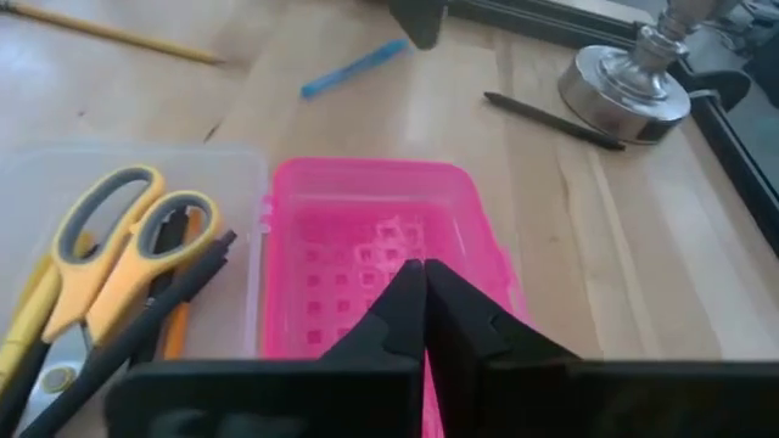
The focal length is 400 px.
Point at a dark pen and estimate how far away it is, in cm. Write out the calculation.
Location: (504, 102)
Opposite edges: (485, 95), (623, 148)
Apparent span = sqrt((623 - 485)^2 + (148 - 95)^2) = 148 px
Physical span ≈ 14.5 cm
Distance = focal length * physical span / apparent span = 400 * 14.5 / 148 = 39.2 cm
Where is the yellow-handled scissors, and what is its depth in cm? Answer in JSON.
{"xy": [106, 278], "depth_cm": 19.6}
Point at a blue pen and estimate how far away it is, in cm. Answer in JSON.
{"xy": [396, 46], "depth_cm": 41.2}
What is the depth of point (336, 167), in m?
0.26
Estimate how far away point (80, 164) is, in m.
0.23
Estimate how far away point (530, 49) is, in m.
0.48
